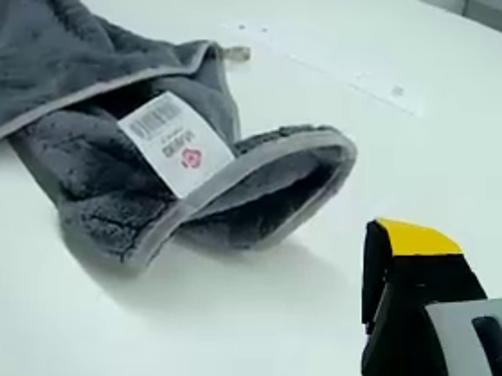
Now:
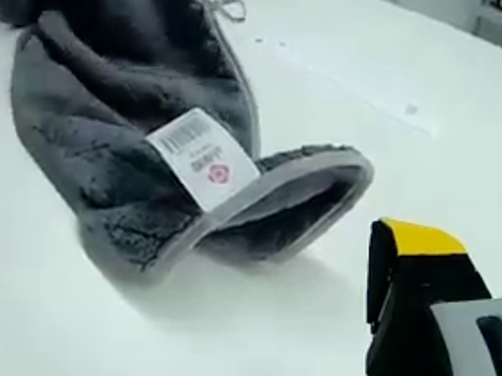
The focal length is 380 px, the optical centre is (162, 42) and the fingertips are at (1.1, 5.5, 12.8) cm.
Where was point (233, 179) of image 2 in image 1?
[205, 163]
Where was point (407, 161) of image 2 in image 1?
[394, 142]
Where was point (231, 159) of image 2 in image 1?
[203, 143]
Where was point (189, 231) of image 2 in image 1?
[165, 218]
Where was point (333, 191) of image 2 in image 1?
[317, 175]
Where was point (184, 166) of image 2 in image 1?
[156, 152]
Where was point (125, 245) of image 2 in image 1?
[101, 236]
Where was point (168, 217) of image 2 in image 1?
[143, 206]
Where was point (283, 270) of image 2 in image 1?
[267, 258]
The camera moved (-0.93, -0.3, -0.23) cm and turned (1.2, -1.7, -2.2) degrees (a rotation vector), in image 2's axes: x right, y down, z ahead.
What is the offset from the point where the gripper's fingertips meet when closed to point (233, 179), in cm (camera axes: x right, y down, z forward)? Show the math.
In image 1: (205, 163)
Lens distortion: too large to triangulate
Estimated depth ≈ 13.8 cm
Right of the camera ≈ 2.7 cm
Down from the camera ≈ 5.2 cm
Offset = (right, down, depth) - fingertips = (2.7, 5.2, 13.8) - (1.1, 5.5, 12.8) = (1.6, -0.3, 1.0) cm
If I closed now, would that point be between the fingertips? maybe
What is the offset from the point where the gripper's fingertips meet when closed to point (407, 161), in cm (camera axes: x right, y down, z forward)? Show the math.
In image 1: (394, 142)
Lens distortion: too large to triangulate
Estimated depth ≈ 28.1 cm
Right of the camera ≈ 22.3 cm
Down from the camera ≈ 10.7 cm
Offset = (right, down, depth) - fingertips = (22.3, 10.7, 28.1) - (1.1, 5.5, 12.8) = (21.2, 5.2, 15.3) cm
If I closed now, would that point be between the fingertips? no
